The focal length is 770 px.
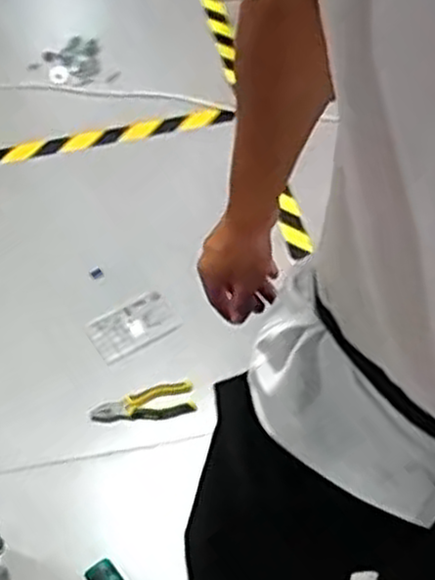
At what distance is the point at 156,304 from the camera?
152.1 cm

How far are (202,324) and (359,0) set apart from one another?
122.5 centimetres

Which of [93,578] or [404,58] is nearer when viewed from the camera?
[404,58]

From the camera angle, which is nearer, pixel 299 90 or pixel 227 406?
pixel 299 90

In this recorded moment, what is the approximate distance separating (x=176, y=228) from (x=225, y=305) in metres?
0.905

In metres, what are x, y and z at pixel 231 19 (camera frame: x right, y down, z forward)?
(0.030, -0.667, 1.955)

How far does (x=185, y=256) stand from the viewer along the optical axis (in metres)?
1.554

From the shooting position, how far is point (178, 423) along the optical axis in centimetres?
138.1

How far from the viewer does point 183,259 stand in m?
1.550

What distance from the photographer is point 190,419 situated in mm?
1385

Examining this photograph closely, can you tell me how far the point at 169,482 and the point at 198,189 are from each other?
0.632 meters

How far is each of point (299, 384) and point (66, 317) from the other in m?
1.039

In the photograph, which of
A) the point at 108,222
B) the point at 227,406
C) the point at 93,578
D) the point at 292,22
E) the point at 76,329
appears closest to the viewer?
the point at 292,22

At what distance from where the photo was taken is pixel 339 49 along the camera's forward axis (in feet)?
0.955

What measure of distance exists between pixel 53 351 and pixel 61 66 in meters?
0.758

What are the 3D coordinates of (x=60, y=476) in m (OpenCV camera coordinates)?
(-0.277, 0.330, 1.328)

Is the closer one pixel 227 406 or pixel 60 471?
pixel 227 406

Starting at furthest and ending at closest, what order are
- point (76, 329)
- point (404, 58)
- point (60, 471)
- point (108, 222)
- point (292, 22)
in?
1. point (108, 222)
2. point (76, 329)
3. point (60, 471)
4. point (292, 22)
5. point (404, 58)

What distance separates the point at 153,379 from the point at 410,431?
0.974 m

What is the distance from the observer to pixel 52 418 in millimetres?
1392

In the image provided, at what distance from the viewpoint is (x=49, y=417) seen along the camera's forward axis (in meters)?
1.393

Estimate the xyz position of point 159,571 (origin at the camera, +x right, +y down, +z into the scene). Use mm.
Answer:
(-94, 461, 1239)

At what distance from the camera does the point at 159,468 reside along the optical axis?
134.1 centimetres
